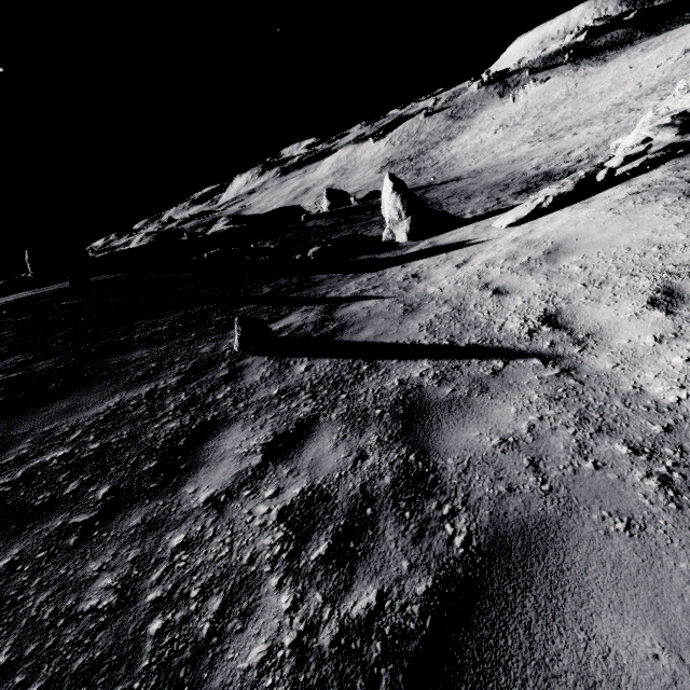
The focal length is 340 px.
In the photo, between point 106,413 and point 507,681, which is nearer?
point 507,681

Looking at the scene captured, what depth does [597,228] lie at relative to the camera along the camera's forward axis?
5.84 m

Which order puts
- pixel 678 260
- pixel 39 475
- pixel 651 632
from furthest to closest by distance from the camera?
1. pixel 678 260
2. pixel 39 475
3. pixel 651 632

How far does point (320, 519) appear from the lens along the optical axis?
2320 millimetres

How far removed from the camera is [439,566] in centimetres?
187

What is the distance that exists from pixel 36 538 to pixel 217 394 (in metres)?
2.07

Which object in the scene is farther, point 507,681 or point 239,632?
point 239,632

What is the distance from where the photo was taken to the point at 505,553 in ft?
6.11

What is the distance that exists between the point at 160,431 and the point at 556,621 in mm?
3655

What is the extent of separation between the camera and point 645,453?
2.25 metres

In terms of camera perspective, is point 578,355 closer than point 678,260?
Yes

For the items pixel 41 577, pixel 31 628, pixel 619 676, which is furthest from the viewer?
pixel 41 577

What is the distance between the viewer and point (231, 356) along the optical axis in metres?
5.44

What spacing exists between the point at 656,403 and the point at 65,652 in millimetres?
4116

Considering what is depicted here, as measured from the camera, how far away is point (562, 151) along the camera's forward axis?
2981 centimetres

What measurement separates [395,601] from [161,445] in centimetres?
272

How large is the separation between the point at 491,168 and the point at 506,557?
42.0 m

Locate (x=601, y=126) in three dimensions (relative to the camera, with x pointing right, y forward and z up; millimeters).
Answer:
(24191, 32594, 20626)

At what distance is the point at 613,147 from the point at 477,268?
36.5 ft

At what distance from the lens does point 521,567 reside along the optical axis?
178 cm

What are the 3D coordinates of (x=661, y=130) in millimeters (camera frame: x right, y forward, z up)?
(6850, 7469, 4633)

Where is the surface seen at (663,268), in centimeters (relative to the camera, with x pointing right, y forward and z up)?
(377, 409, 90)

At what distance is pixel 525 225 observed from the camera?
8.40 m
